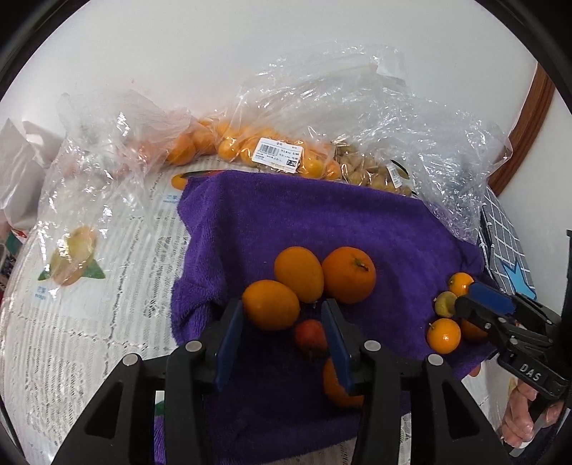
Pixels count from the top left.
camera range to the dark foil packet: not in this picture
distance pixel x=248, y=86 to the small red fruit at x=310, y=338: 31.5 cm
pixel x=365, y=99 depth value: 26.0 cm
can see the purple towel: yes
